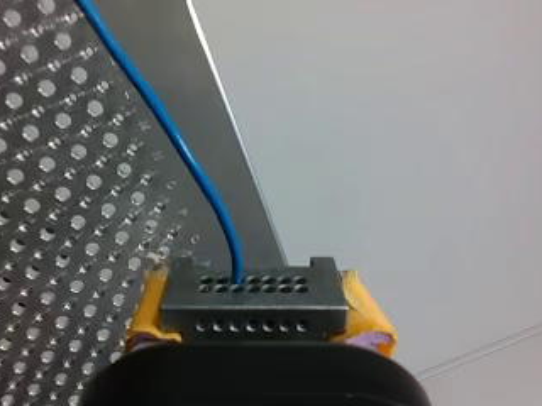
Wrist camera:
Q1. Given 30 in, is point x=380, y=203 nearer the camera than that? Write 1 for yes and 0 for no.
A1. 1

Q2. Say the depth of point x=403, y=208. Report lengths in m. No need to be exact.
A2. 0.39 m.

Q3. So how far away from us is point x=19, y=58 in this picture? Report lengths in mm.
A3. 283 mm.

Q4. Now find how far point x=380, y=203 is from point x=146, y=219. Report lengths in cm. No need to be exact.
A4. 17 cm.

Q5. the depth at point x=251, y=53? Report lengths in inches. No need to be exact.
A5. 12 in.

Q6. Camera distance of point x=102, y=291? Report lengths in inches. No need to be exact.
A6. 13 in.

